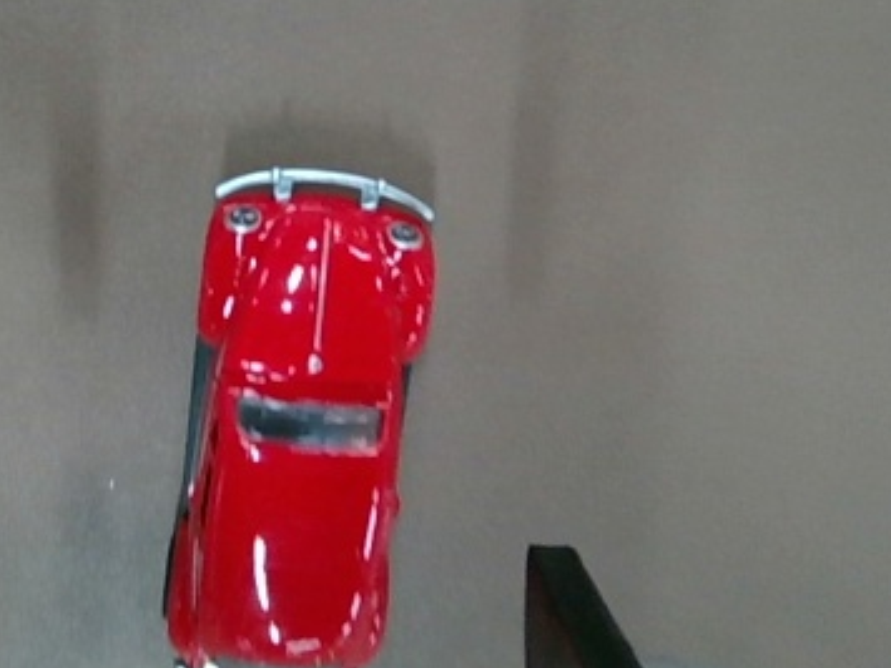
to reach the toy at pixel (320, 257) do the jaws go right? yes
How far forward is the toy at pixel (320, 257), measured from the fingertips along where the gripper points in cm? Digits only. 1.3
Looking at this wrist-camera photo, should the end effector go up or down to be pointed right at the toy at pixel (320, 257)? up
